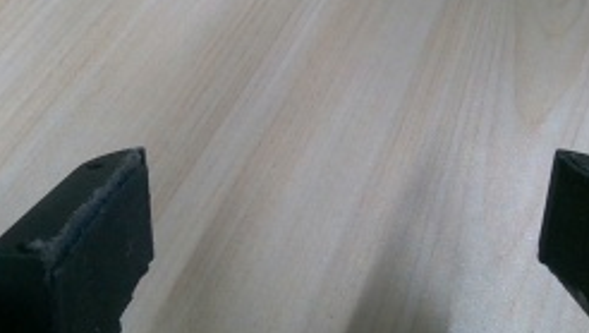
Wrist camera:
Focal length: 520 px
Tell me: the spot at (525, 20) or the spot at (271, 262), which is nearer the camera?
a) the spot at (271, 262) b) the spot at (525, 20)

a

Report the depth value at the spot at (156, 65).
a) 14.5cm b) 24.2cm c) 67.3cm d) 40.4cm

a

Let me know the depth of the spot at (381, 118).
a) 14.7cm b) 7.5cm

a

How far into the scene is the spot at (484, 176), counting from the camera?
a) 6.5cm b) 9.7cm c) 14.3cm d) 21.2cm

c

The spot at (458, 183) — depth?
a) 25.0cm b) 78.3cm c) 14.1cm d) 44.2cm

c

